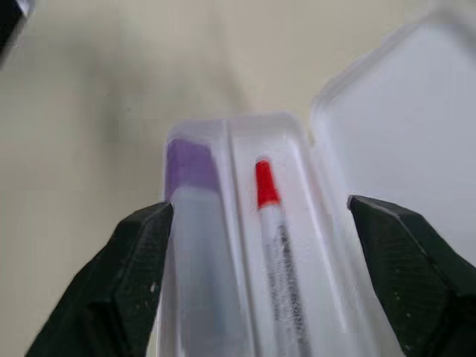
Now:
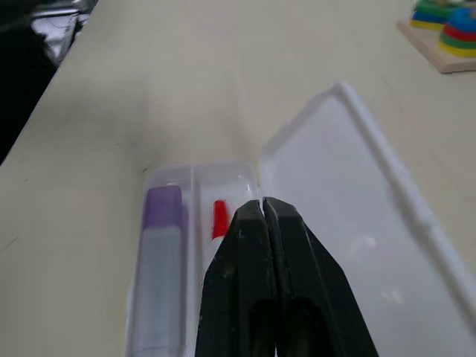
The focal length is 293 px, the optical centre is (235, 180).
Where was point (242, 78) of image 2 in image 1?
[268, 25]
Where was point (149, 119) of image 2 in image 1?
[163, 67]
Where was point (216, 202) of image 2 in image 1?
[256, 162]
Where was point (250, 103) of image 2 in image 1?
[280, 52]
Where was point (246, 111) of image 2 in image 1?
[277, 61]
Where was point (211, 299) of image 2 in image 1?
on the gripper
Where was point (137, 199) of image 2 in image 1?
[158, 159]
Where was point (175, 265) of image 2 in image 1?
[217, 236]
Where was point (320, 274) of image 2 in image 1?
on the gripper
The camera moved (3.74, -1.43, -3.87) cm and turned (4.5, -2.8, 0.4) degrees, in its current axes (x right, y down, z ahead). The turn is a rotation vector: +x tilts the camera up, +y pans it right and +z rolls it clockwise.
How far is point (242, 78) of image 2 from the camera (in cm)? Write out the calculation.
Match in image 1: (268, 25)
Lens distortion: small
Without the rotation = (268, 25) rotated by (-4.5, 2.8, -0.4) degrees = (280, 52)
Parallax in x = 280 - 242 = 38 px
Pixels from centre = 280 - 235 = 45 px
Depth = (focal length * move right - pixels from centre * move ahead) / parallax = (293 * 3.74 - 45 * (-3.87)) / 38 = (1095.82 - (-174.15)) / 38 = 1269.97 / 38 = 33.4 cm
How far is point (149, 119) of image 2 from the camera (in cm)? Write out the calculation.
Match in image 1: (163, 67)
Lens distortion: small
Without the rotation = (163, 67) rotated by (-4.5, 2.8, -0.4) degrees = (179, 94)
Parallax in x = 179 - 149 = 30 px
Pixels from centre = 179 - 235 = -56 px
Depth = (focal length * move right - pixels from centre * move ahead) / parallax = (293 * 3.74 - (-56) * (-3.87)) / 30 = (1095.82 - 216.72) / 30 = 879.1 / 30 = 29.3 cm
